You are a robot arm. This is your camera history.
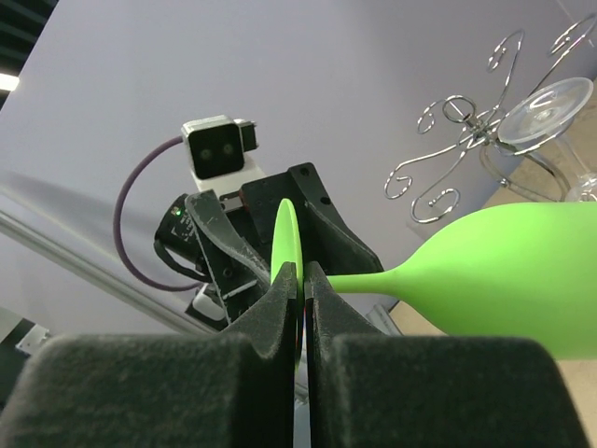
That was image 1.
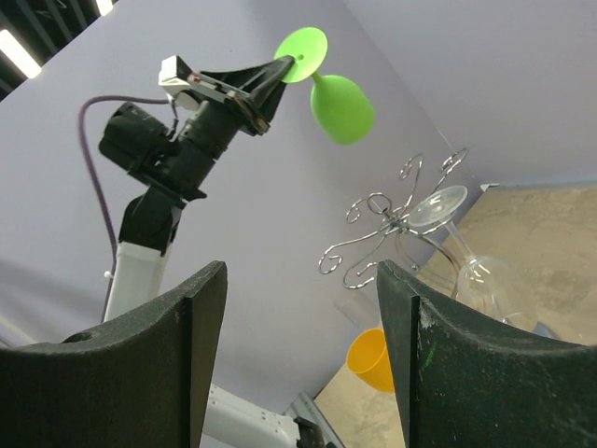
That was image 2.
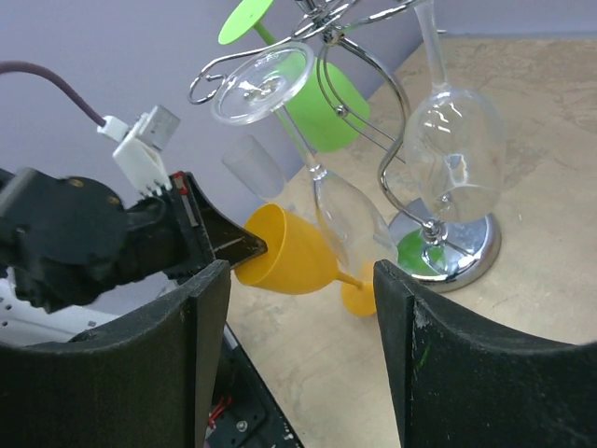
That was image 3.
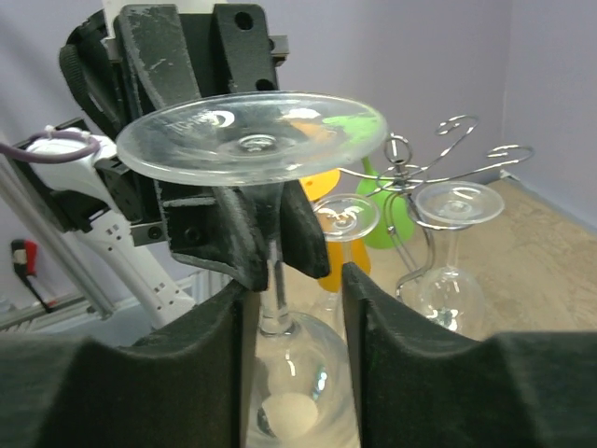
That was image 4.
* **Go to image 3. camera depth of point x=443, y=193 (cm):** 28
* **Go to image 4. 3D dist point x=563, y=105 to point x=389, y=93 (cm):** 33
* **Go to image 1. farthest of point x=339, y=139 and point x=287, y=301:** point x=339, y=139
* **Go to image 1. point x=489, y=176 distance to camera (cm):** 83
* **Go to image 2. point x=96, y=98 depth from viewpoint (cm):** 74
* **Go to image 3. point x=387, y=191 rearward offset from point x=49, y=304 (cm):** 18
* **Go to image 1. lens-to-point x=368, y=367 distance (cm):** 3
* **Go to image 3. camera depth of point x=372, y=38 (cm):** 78
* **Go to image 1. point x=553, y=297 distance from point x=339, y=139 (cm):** 67
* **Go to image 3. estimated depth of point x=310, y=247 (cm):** 35
